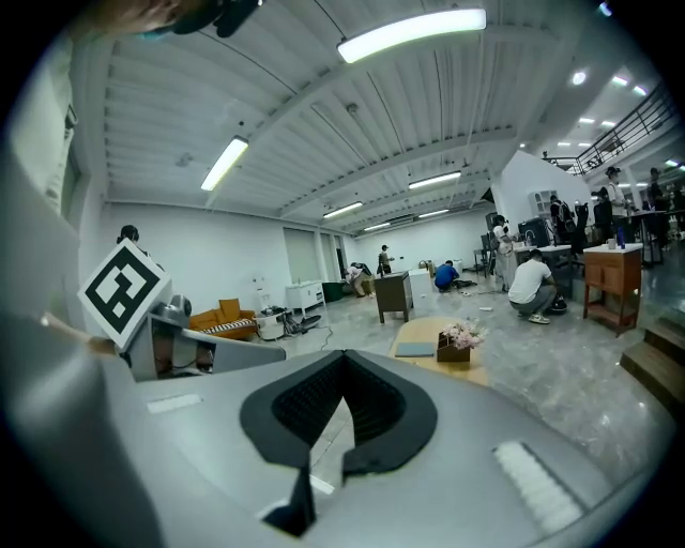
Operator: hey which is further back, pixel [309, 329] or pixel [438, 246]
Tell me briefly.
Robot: pixel [438, 246]
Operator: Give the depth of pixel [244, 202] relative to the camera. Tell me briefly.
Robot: Estimated at 9.9 feet.
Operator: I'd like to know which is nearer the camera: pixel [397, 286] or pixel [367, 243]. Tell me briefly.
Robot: Pixel [397, 286] is nearer the lens.
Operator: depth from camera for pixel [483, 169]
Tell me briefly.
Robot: Around 8.9 feet.
